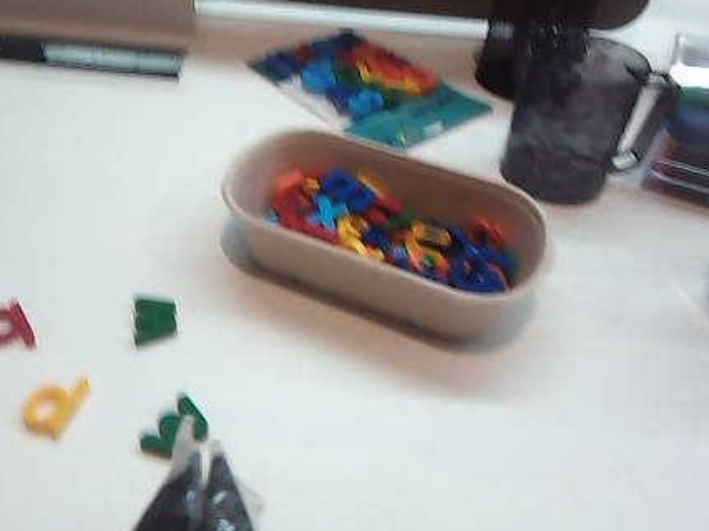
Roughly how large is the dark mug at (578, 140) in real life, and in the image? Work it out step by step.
Physical size ≈ 11.3 cm
Edge pixels: (558, 202), (611, 43)
Apparent size = sqrt((611 - 558)^2 + (202 - 43)^2) = 168 px
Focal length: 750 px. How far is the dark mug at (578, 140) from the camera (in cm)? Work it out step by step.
Depth = focal length * physical size / apparent size = 750 * 11.3 / 168 = 50.4 cm
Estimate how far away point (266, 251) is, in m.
0.434
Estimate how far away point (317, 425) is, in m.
0.369
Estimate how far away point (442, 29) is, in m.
0.742
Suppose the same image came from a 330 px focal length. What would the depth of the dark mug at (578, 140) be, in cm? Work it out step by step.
Depth = focal length * physical size / apparent size = 330 * 11.3 / 168 = 22.2 cm
